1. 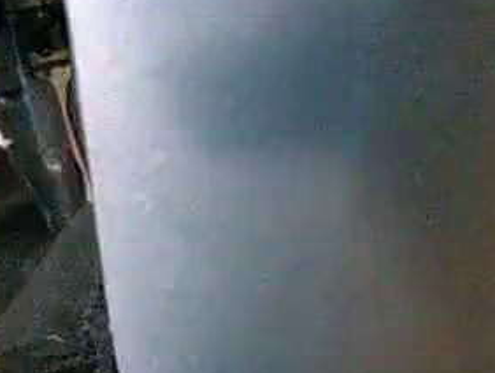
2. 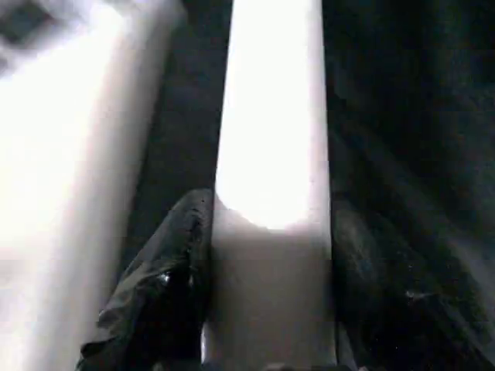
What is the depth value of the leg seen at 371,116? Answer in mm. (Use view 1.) 47
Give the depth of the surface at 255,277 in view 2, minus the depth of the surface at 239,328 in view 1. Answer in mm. 32
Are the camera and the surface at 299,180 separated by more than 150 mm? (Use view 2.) No
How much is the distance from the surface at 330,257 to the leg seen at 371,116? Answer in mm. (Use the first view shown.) 12
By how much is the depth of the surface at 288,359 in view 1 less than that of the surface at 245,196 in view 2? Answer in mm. 41
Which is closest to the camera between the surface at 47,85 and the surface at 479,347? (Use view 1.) surface at 479,347
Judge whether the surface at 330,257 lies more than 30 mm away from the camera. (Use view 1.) Yes
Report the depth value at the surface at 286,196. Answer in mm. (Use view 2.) 101
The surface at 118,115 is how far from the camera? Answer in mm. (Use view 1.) 55
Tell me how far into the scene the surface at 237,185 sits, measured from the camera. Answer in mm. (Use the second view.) 103
